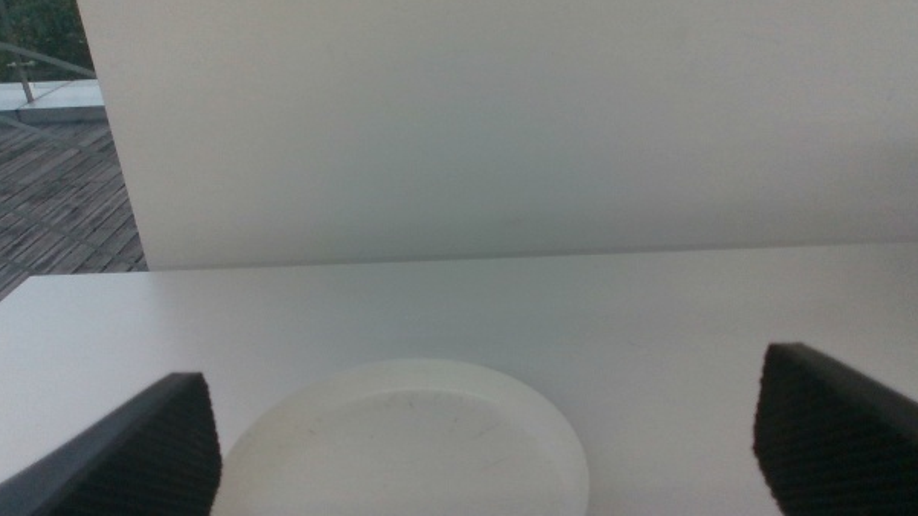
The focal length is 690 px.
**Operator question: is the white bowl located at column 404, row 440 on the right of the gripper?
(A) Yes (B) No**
B

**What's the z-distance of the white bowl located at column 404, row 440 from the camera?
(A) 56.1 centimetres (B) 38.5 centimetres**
B

